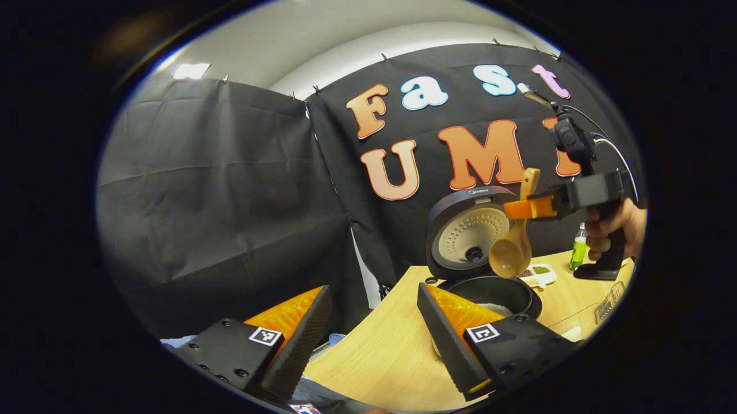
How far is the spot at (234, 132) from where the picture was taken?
58.2 centimeters
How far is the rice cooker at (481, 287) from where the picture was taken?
37.9 centimeters
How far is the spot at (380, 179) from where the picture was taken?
97.6 centimeters
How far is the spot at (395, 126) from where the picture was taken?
84.2 centimeters
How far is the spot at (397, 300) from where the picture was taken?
59.1 centimeters
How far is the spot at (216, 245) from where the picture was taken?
45.5 centimeters
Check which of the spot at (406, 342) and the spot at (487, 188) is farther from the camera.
The spot at (406, 342)
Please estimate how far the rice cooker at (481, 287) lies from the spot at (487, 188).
30.3 centimeters
